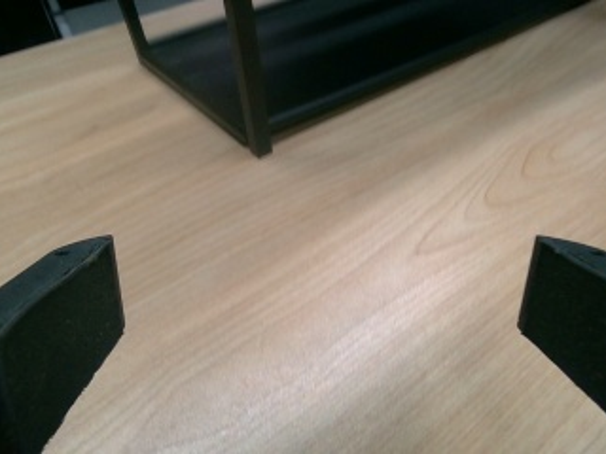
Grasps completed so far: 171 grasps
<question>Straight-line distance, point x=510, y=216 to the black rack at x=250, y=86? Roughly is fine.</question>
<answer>13 cm</answer>
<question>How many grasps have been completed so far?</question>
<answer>171 grasps</answer>
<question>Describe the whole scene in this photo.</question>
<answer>A light wood-grain surface fills most of the view, with nothing lying on the open area in the middle. A dark framed structure with a flat base and thin upright posts stands toward the top. Two dark gripper fingers show at the left and right edges.</answer>
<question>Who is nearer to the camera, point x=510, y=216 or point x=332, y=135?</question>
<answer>Point x=510, y=216</answer>
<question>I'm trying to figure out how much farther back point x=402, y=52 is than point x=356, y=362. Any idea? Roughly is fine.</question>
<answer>16 cm</answer>
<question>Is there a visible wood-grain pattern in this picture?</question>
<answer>Yes, there is.</answer>
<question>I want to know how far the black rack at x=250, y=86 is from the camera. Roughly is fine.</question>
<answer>20 cm</answer>
